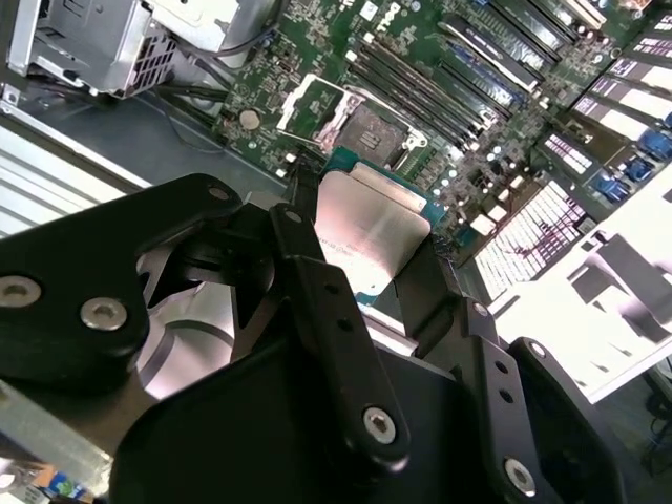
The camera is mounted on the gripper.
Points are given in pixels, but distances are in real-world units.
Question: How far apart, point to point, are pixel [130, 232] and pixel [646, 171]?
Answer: 14.0 in

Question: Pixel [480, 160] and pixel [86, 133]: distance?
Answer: 14.3 in

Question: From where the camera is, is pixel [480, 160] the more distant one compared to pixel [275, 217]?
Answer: yep

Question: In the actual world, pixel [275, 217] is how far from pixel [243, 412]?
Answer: 2.1 in

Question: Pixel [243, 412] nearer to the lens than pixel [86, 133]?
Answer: yep

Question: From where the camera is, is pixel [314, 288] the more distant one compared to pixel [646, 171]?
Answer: nope

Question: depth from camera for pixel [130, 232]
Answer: 3.1 in

